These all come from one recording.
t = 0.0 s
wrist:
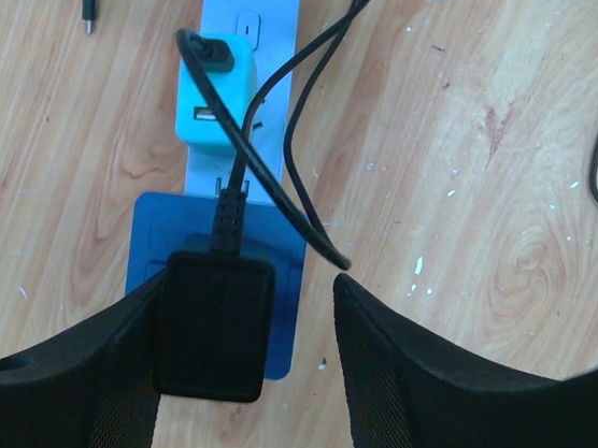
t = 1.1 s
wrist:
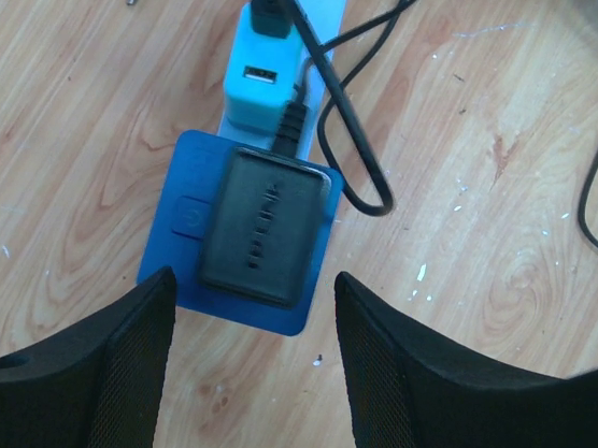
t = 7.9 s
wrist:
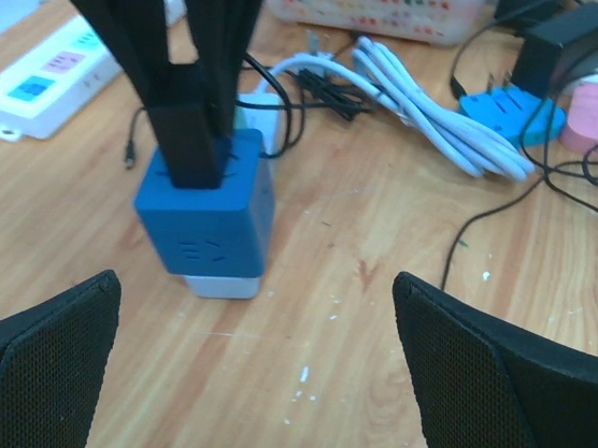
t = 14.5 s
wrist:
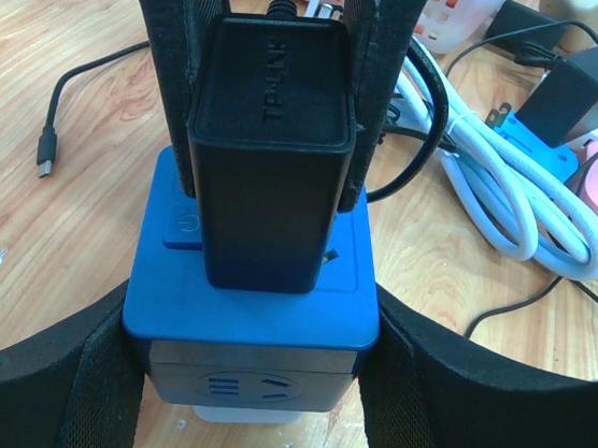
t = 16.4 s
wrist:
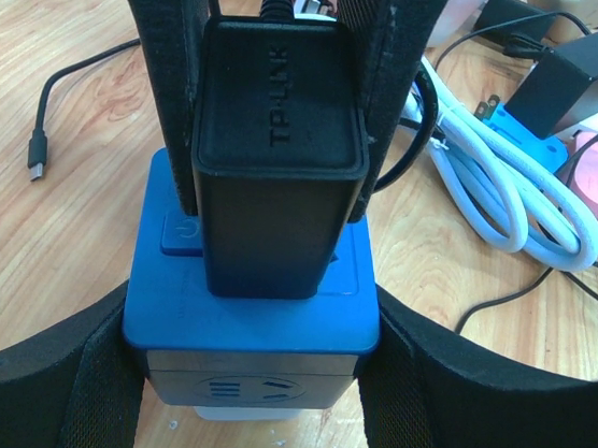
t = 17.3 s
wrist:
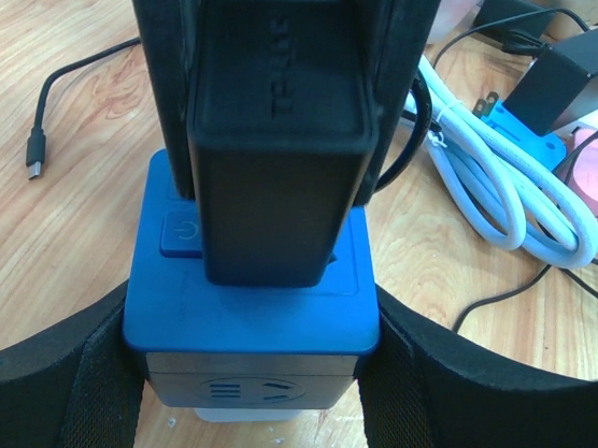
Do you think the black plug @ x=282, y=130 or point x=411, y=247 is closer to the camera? the black plug @ x=282, y=130
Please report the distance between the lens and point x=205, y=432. 6.6 inches
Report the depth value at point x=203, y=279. 4.1 inches
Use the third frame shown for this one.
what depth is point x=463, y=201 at 12.9 inches
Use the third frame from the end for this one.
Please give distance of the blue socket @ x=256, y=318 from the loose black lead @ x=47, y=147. 6.8 inches
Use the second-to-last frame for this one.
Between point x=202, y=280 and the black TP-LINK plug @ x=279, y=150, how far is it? 1.9 inches
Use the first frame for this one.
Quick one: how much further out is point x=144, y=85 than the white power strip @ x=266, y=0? 1.4 inches
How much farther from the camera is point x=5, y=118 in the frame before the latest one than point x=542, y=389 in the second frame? 7.2 inches
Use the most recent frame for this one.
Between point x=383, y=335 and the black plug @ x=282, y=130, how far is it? 2.5 inches
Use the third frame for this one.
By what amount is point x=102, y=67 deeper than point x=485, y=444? 12.9 inches
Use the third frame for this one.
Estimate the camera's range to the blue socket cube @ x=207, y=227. 8.8 inches
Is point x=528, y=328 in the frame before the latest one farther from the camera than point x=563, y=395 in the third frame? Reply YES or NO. YES
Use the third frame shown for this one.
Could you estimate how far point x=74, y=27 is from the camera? 17.7 inches
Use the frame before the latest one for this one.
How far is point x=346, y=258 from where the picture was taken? 4.5 inches
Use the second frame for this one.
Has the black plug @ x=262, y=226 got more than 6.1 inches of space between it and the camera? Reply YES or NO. NO
